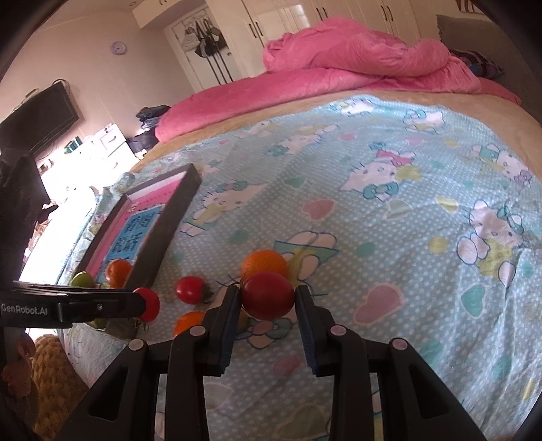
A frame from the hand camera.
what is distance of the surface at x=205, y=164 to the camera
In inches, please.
16.0 inches
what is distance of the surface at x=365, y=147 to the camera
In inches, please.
10.2 inches
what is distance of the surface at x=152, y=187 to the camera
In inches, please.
15.1 inches
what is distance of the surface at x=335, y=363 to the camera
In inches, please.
2.6 inches
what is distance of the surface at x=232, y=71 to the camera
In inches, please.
93.2 inches
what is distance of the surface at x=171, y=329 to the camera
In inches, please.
6.9 inches
